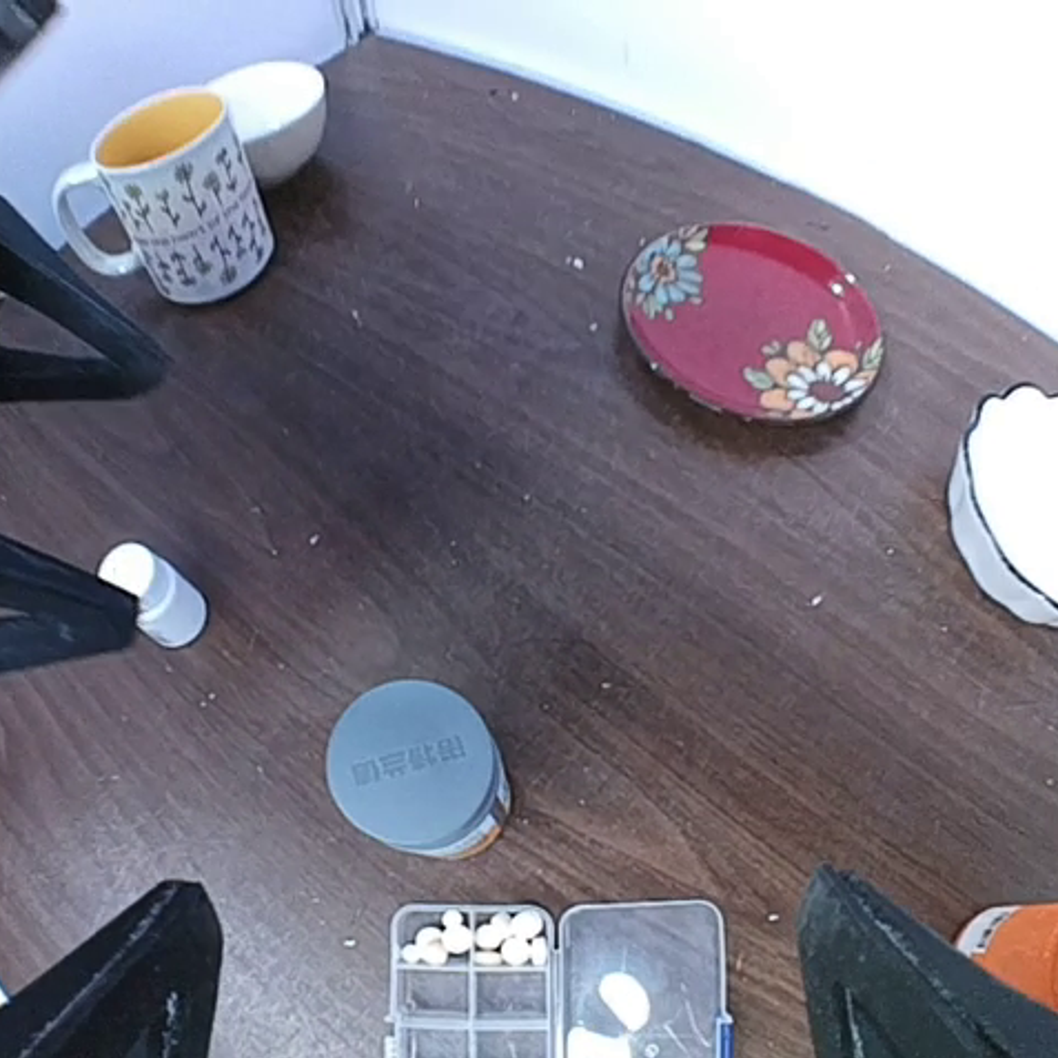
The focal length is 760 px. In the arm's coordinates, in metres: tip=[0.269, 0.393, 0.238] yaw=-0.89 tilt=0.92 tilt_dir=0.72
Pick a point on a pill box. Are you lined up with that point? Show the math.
Pill box: at (458, 1010)
Going straight down, the gripper lands at: (536, 917)
Offset right in the image ≈ -0.032 m
Offset up in the image ≈ -0.040 m
Image right, in the arm's axes = (cos(yaw), sin(yaw)) = (cos(-0.89), sin(-0.89)) = (0.629, -0.777)
Image up, in the arm's axes = (-sin(yaw), cos(yaw)) = (0.777, 0.629)
Move = offset right × image right + offset up × image up = -0.032 × (0.629, -0.777) + (-0.040) × (0.777, 0.629) = (-0.051, 0.000) m
Target = tip + move = (0.269, 0.393) + (-0.051, 0.000) = (0.218, 0.393) m
Length of the move = √((-0.051)² + 0.000²) = 0.051 m
Lined up (within 0.02 m)? 0.051 ≥ 0.02, so no
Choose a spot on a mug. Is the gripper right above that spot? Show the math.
Mug: at (167, 165)
Going straight down, the gripper lands at: (536, 917)
Offset right in the image ≈ -0.186 m
Offset up in the image ≈ 0.350 m
Image right, in the arm's axes = (cos(yaw), sin(yaw)) = (cos(-0.89), sin(-0.89)) = (0.629, -0.777)
Image up, in the arm's axes = (-sin(yaw), cos(yaw)) = (0.777, 0.629)
Move = offset right × image right + offset up × image up = -0.186 × (0.629, -0.777) + 0.350 × (0.777, 0.629) = (0.155, 0.365) m
Target = tip + move = (0.269, 0.393) + (0.155, 0.365) = (0.424, 0.758) m
Length of the move = √(0.155² + 0.365²) = 0.397 m
Lined up (within 0.02 m)? 0.397 ≥ 0.02, so no
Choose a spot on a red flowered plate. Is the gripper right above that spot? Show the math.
Red flowered plate: at (739, 311)
Going straight down, the gripper lands at: (536, 917)
Offset right in the image ≈ 0.131 m
Offset up in the image ≈ 0.320 m
Image right, in the arm's axes = (cos(yaw), sin(yaw)) = (cos(-0.89), sin(-0.89)) = (0.629, -0.777)
Image up, in the arm's axes = (-sin(yaw), cos(yaw)) = (0.777, 0.629)
Move = offset right × image right + offset up × image up = 0.131 × (0.629, -0.777) + 0.320 × (0.777, 0.629) = (0.331, 0.099) m
Target = tip + move = (0.269, 0.393) + (0.331, 0.099) = (0.600, 0.492) m
Length of the move = √(0.331² + 0.099²) = 0.345 m
Lined up (within 0.02 m)? 0.345 ≥ 0.02, so no
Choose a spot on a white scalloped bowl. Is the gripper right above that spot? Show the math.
White scalloped bowl: at (1054, 526)
Going straight down, the gripper lands at: (536, 917)
Offset right in the image ≈ 0.300 m
Offset up in the image ≈ 0.169 m
Image right, in the arm's axes = (cos(yaw), sin(yaw)) = (cos(-0.89), sin(-0.89)) = (0.629, -0.777)
Image up, in the arm's axes = (-sin(yaw), cos(yaw)) = (0.777, 0.629)
Move = offset right × image right + offset up × image up = 0.300 × (0.629, -0.777) + 0.169 × (0.777, 0.629) = (0.320, -0.127) m
Target = tip + move = (0.269, 0.393) + (0.320, -0.127) = (0.589, 0.266) m
Length of the move = √(0.320² + (-0.127)²) = 0.344 m
Lined up (within 0.02 m)? 0.344 ≥ 0.02, so no
